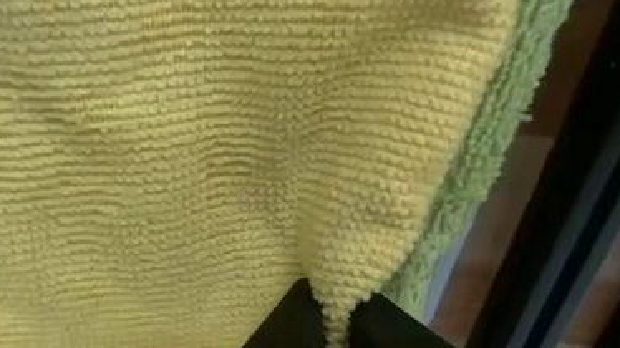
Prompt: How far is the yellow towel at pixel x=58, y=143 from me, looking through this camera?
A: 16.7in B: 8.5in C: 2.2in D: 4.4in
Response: D

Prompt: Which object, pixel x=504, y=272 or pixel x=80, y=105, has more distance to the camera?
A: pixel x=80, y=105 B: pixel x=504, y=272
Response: B

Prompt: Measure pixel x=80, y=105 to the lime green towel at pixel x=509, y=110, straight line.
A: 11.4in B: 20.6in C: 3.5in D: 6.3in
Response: C

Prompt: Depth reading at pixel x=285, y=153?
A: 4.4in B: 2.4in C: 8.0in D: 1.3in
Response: A

